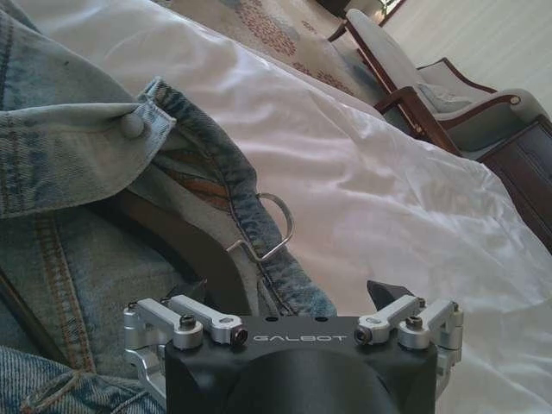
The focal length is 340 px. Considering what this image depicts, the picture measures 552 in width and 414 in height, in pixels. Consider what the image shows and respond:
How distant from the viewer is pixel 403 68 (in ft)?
9.221

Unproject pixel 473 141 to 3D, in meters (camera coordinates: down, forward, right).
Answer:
(-0.539, 2.638, 1.585)

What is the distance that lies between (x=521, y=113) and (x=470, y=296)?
2308 millimetres

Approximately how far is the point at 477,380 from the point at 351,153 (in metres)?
0.335

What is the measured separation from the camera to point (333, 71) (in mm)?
2890

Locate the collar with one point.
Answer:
(165, 122)

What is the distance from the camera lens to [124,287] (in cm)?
21.5

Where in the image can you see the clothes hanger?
[172, 241]

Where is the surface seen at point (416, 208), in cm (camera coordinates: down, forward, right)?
(-0.2, 58.7, 25.0)

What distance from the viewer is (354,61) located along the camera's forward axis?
3.533 metres

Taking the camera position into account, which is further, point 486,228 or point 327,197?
point 486,228

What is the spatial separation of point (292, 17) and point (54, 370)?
3470 millimetres

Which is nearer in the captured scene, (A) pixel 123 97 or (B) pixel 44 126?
(B) pixel 44 126

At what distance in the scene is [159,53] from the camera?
0.356 metres

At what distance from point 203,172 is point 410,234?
1.065ft

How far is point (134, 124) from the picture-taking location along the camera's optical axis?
8.98 inches

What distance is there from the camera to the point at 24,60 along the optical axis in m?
0.197

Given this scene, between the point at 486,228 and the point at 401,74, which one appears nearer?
the point at 486,228

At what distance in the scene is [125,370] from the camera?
0.188 metres
